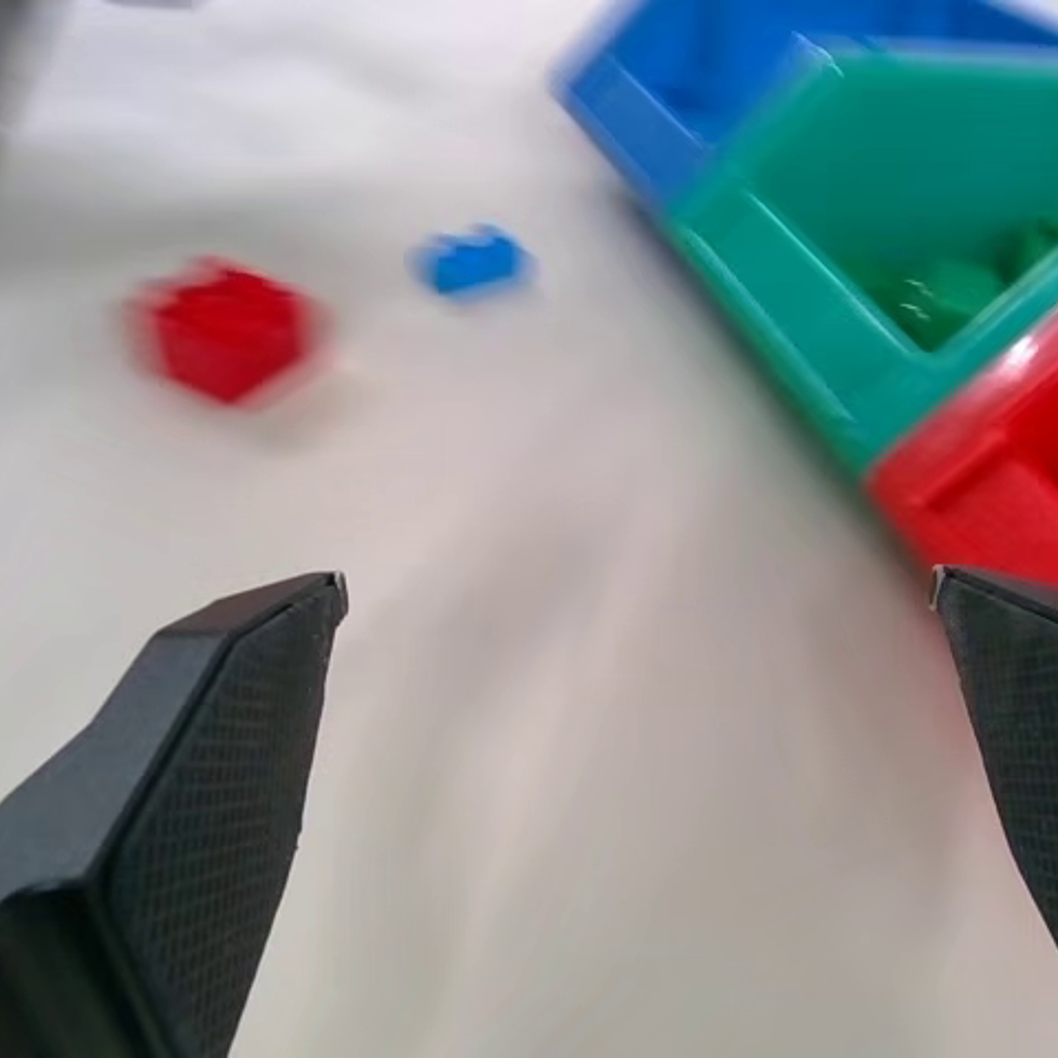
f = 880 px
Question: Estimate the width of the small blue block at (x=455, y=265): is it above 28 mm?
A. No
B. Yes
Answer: A

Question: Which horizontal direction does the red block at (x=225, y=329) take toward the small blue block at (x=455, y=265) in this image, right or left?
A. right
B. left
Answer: A

